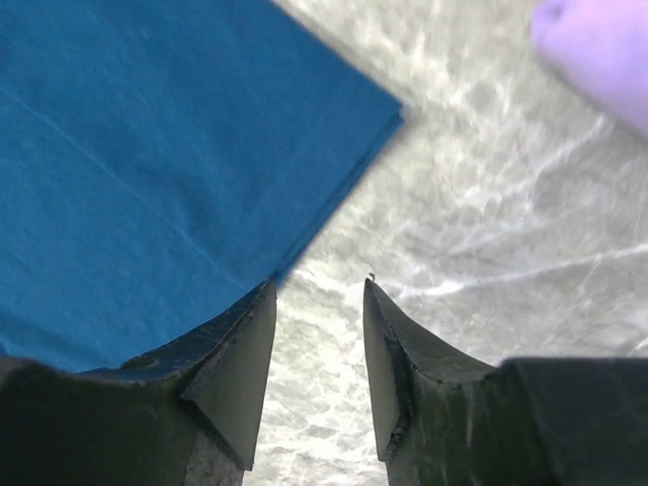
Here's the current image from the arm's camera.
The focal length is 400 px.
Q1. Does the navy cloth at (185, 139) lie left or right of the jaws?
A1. Left, judging by the image.

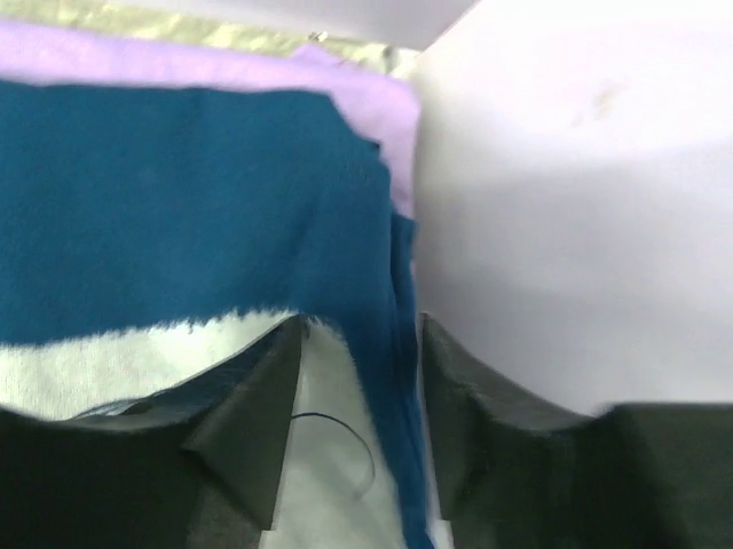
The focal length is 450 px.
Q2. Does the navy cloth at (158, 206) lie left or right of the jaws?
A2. Left, judging by the image.

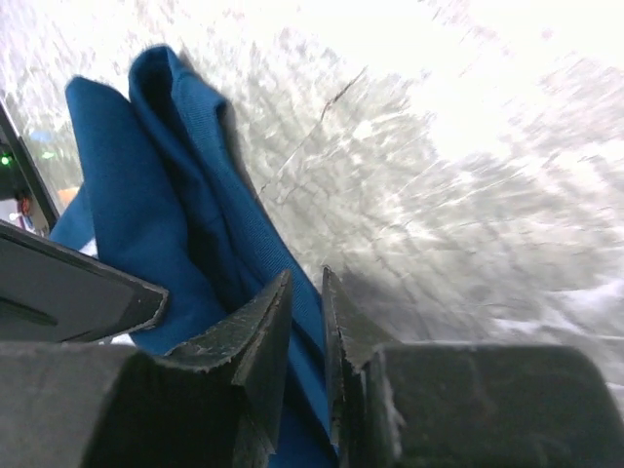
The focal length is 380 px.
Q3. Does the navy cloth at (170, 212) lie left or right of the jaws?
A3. Left, judging by the image.

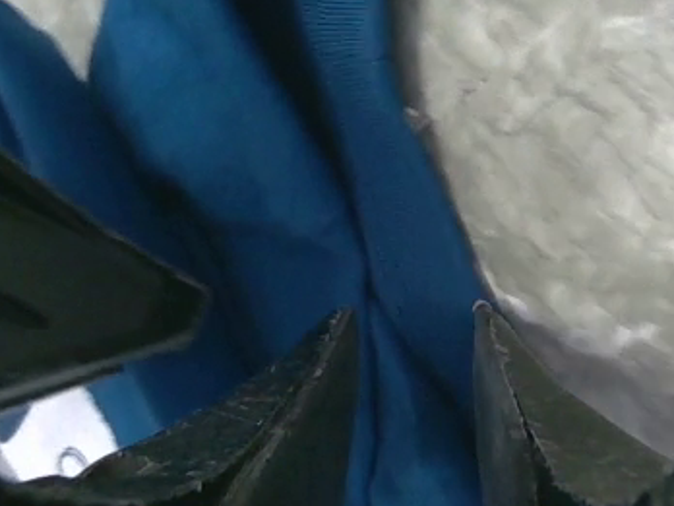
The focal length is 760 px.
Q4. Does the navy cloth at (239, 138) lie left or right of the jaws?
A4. Left, judging by the image.

